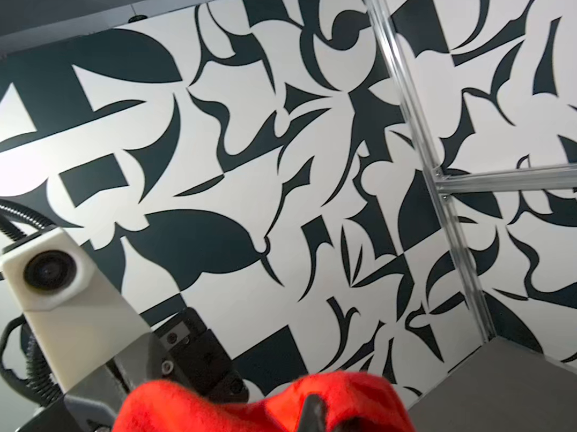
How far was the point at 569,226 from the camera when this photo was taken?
1.979ft

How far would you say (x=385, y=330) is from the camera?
870 millimetres

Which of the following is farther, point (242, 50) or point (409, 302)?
point (409, 302)

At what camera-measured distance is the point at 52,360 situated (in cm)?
20.8

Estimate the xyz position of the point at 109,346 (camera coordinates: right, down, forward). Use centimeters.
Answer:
(-10.0, 7.0, 22.1)

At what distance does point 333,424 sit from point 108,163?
729 mm

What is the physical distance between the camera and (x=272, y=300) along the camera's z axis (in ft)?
2.615

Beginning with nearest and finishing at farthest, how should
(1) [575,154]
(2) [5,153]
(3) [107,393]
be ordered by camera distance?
(3) [107,393]
(1) [575,154]
(2) [5,153]

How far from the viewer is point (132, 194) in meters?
0.721

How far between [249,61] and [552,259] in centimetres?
72.7

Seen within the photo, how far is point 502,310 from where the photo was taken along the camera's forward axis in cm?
85.8

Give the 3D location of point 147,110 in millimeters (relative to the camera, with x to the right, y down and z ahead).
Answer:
(-264, -190, 720)

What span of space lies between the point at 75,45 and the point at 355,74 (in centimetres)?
55.5

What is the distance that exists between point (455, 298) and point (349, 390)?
95.2 centimetres

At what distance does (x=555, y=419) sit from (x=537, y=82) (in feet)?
1.873

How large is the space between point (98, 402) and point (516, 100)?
0.705 m

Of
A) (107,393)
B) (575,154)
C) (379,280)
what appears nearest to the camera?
(107,393)

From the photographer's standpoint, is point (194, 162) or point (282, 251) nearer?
point (194, 162)

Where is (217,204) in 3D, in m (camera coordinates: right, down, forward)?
(-0.140, -0.022, 0.759)

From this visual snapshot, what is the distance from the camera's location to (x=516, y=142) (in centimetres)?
63.2

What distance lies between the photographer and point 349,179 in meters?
0.830

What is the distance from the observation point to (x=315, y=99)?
80.2cm

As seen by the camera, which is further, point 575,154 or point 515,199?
point 515,199
